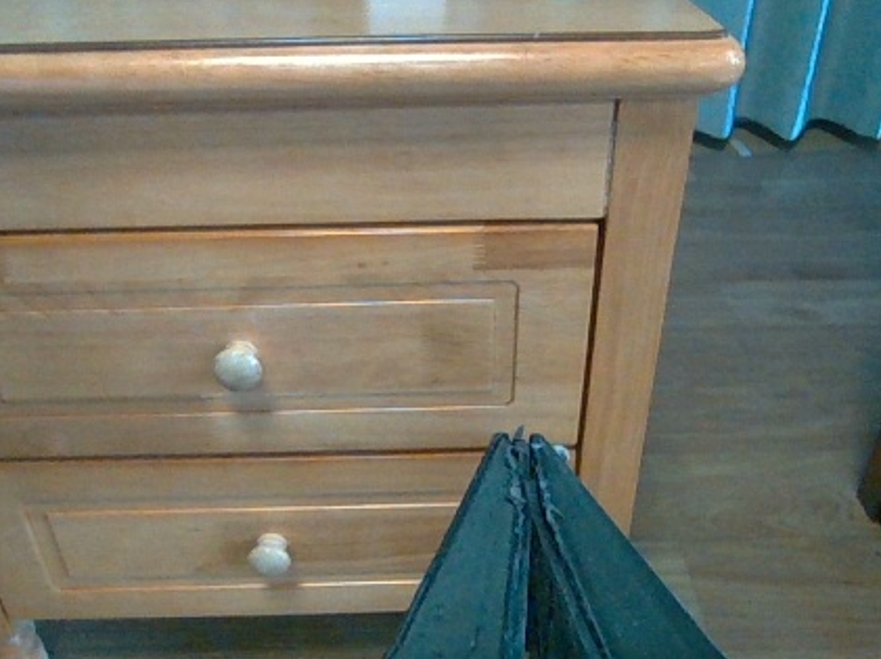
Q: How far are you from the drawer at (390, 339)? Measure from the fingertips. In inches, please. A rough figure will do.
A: 13 in
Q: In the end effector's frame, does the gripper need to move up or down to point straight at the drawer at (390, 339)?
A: down
